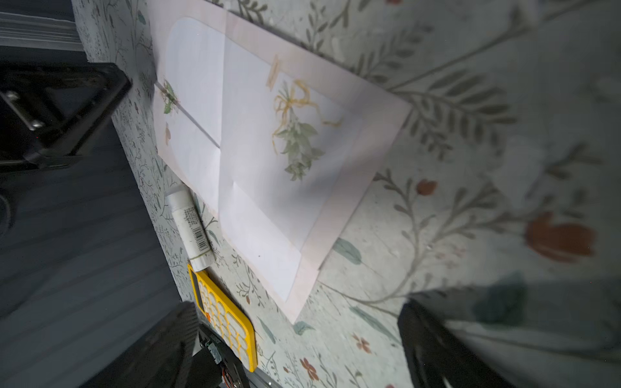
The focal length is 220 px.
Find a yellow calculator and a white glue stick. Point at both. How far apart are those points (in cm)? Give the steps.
Yellow calculator: at (231, 324), depth ≈ 25.5 cm
White glue stick: at (186, 217), depth ≈ 26.1 cm
Difference in the image plane ≈ 12.9 cm
Depth difference = 26.1 - 25.5 = 0.6 cm
Total distance = √(difference in the image plane² + depth difference²) = √(12.9² + 0.6²) = 12.9 cm
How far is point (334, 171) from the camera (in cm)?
10.1
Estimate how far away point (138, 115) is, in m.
0.339
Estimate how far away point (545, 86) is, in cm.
5.1
